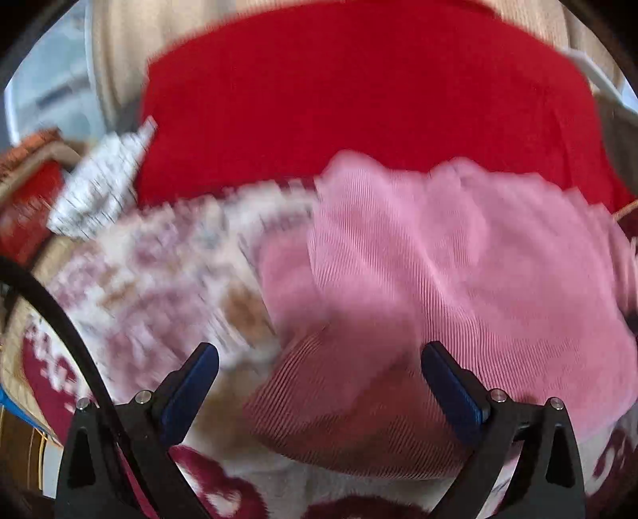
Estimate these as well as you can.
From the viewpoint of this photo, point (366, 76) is 34.4 cm away.
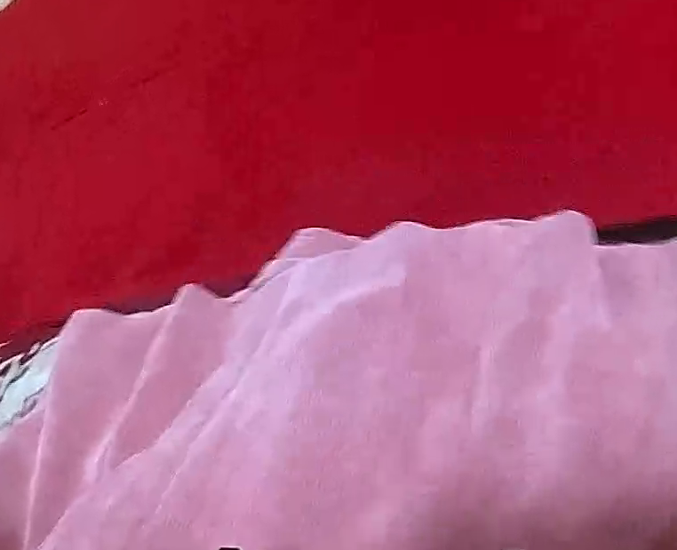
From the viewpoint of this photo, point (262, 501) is 14.5 cm away.
